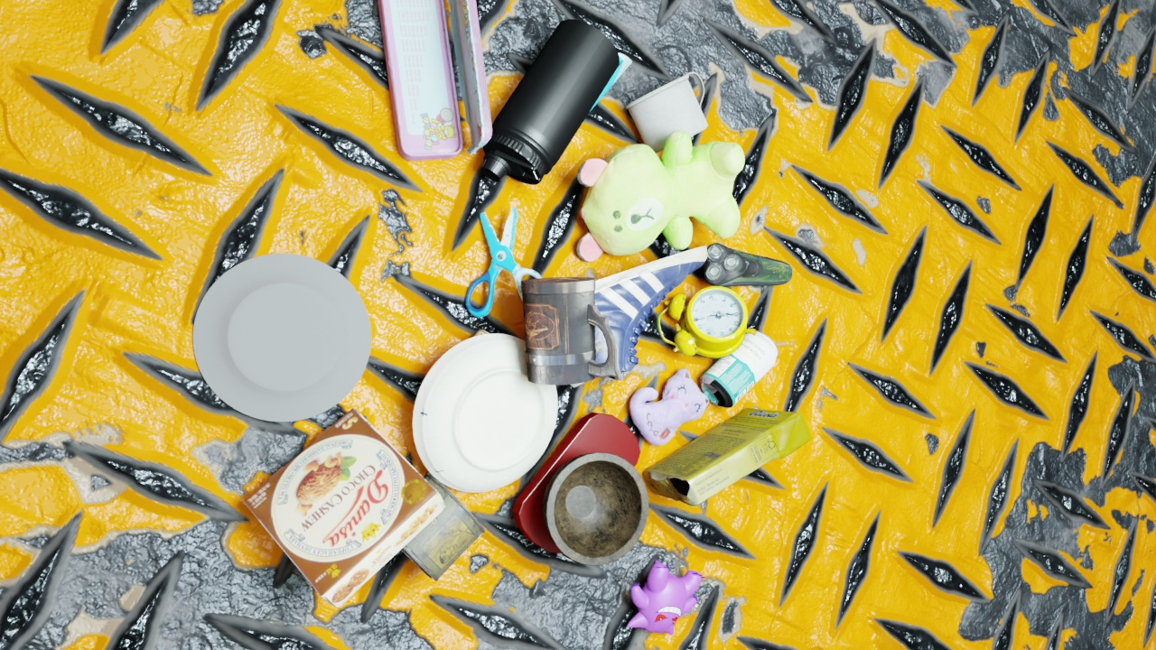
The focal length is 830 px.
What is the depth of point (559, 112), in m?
0.91
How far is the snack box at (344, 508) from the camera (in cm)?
83.5
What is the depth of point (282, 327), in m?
0.87
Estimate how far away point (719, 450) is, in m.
0.98
